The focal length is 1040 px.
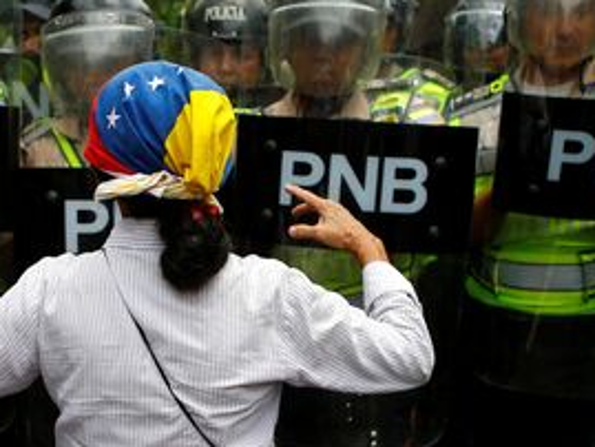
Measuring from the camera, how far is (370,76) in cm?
284

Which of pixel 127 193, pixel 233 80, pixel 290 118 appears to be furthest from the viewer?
pixel 233 80

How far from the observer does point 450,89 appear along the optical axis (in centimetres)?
350

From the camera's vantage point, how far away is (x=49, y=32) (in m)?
2.65

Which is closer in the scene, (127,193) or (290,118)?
(127,193)

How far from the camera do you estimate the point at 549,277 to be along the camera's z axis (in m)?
2.76

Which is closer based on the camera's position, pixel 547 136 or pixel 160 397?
pixel 160 397

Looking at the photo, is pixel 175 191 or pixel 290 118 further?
pixel 290 118

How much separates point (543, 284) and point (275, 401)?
111 cm

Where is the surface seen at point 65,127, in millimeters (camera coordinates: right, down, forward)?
(-599, -248, 2648)

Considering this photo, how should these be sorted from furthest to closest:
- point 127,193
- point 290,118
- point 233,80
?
point 233,80 → point 290,118 → point 127,193

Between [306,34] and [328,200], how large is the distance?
1.93 feet

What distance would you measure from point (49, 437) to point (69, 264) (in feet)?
3.13

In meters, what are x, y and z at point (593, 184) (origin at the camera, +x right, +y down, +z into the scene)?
(0.72, -0.09, 2.61)

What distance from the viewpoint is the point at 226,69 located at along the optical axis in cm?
316

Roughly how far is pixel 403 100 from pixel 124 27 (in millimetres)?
781

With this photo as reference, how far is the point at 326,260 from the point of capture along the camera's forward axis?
2.64 m

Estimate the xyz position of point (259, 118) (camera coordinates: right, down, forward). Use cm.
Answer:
(-9, -25, 251)

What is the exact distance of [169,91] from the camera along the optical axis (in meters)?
1.71

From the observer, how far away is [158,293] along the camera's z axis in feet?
5.80

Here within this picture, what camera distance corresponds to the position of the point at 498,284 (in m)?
2.82

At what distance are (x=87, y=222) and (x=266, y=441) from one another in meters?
0.90

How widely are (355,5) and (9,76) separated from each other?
912 mm
